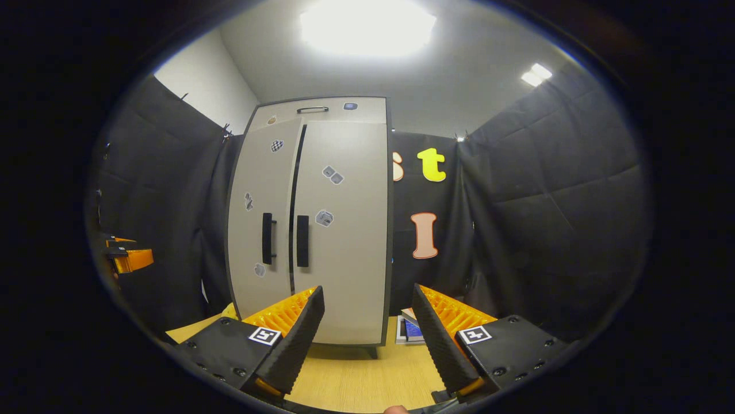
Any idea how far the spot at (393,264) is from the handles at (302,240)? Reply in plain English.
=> That's roughly 0.771 meters.
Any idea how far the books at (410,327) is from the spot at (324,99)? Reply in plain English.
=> That's roughly 1.094 meters.
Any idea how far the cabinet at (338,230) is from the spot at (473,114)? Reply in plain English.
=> That's roughly 1.378 meters.
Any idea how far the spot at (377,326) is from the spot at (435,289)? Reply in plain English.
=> That's roughly 0.794 meters.
